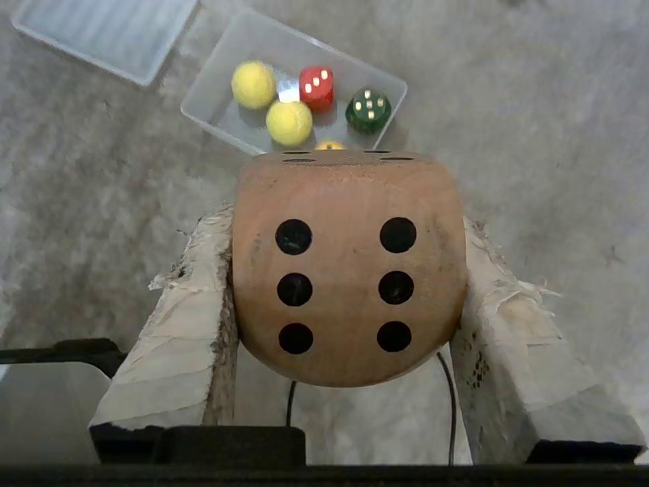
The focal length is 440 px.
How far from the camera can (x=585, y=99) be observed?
657mm

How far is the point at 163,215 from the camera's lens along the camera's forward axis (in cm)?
64.3

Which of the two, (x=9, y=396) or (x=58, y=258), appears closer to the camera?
(x=9, y=396)

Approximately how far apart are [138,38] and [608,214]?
0.763 meters

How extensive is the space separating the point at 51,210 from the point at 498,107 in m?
0.699

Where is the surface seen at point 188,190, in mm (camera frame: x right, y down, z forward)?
(-208, -80, 647)

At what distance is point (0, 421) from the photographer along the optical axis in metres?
0.371

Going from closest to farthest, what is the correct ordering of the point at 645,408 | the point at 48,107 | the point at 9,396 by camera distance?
the point at 9,396 < the point at 645,408 < the point at 48,107

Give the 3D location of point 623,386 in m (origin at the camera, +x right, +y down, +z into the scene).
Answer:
(0.404, 0.194, 0.602)

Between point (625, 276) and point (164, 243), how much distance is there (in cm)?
66.1

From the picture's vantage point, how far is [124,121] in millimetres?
666

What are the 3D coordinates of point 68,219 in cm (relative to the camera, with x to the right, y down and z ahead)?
(-39.5, -3.7, 64.5)

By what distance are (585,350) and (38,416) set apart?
65.7 cm

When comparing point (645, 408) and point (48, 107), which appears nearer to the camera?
point (645, 408)

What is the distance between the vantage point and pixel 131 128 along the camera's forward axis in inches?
26.13

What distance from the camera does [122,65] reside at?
26.71 inches

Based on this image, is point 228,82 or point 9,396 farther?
point 228,82

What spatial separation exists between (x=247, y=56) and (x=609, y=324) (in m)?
0.649

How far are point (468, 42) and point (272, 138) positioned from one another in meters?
0.335

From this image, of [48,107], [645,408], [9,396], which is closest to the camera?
[9,396]

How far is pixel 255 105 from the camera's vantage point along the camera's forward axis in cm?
62.6

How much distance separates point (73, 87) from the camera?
2.219 ft

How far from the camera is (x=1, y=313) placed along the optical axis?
2.054ft
